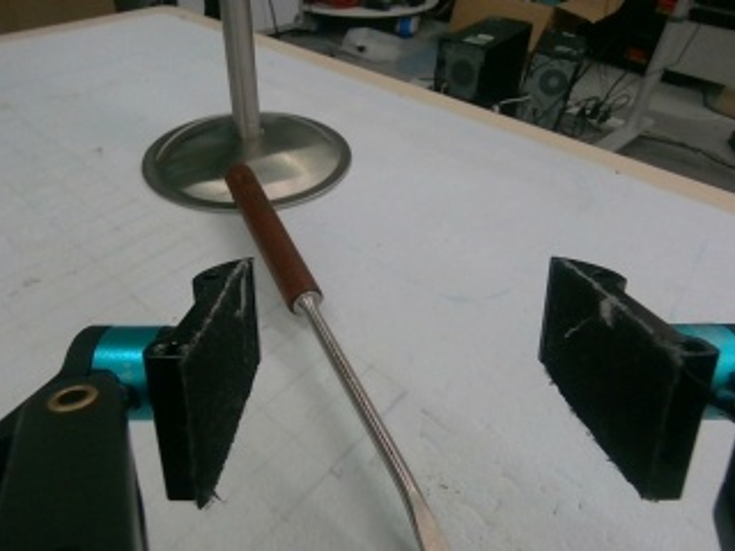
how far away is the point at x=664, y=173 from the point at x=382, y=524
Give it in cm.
33.9

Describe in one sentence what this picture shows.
A metal utensil with a brown handle lies on a white table between two black gripper fingers, with its handle resting by the round metal base of an upright pole.

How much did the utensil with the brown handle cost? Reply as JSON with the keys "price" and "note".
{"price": null, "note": "The photo doesn't show what the utensil cost, so I can't tell."}

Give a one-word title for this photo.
Gripper

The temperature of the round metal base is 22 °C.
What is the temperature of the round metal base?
It is 22 °C.

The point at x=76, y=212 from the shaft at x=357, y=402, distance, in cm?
22.1

